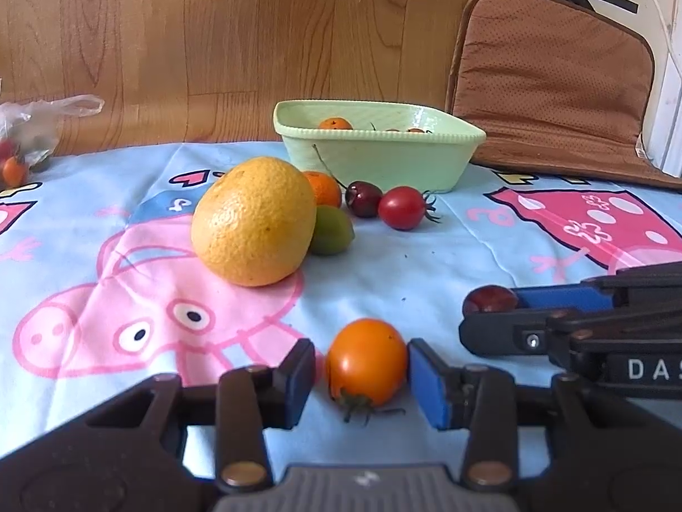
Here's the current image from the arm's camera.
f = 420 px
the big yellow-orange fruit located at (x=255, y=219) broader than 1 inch Yep.
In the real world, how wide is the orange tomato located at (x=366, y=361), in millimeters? Approximately 29 millimeters.
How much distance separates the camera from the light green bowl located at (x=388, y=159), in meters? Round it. Approximately 0.31 meters.
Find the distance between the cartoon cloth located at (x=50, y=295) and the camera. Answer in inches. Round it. Approximately 7 inches.
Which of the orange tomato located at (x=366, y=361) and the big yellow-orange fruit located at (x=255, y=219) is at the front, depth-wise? The orange tomato.
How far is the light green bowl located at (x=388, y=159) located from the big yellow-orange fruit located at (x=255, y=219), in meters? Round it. Approximately 0.15 meters.
